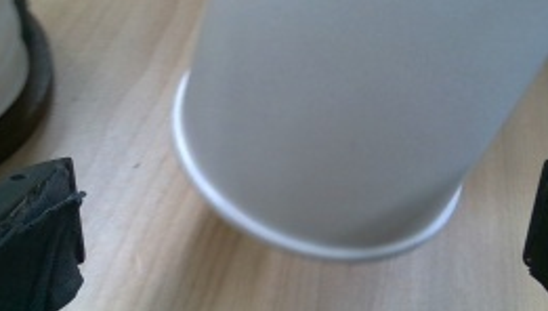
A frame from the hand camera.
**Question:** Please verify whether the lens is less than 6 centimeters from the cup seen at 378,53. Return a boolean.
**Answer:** False

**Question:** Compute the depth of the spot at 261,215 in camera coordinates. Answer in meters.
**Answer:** It's about 0.118 meters away.

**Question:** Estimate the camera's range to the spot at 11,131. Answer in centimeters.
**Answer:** Depth: 16.5 centimeters.

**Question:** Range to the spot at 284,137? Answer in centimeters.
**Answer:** About 10.3 centimeters.

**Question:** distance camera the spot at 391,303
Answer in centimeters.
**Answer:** The spot at 391,303 sits about 18.0 centimeters away.

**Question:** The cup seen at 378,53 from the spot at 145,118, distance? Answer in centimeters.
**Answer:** Around 13.1 centimeters, point to point.

